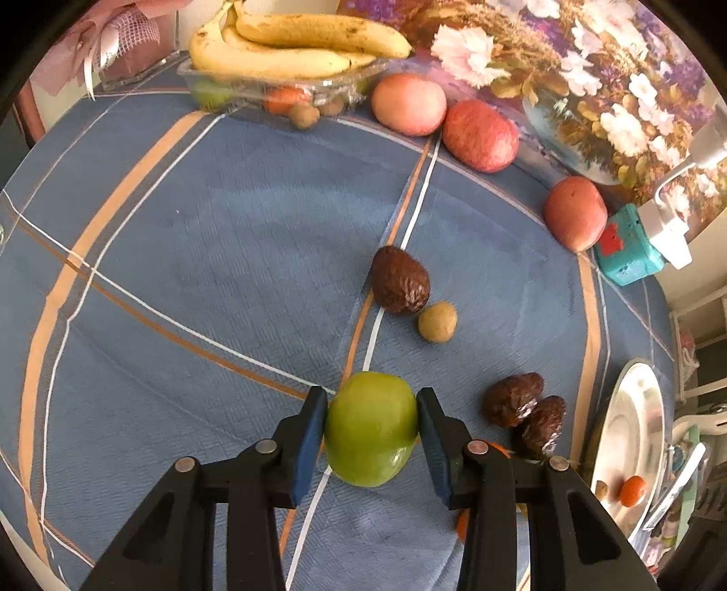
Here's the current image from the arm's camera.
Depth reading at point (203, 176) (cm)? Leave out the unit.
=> 16.3
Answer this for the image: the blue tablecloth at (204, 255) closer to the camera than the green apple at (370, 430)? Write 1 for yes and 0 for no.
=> 0
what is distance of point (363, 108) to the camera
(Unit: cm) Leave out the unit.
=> 22.6
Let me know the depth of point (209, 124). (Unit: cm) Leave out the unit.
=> 17.8
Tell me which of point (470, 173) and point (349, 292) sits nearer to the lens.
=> point (349, 292)
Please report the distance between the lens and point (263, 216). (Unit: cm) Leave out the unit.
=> 16.5
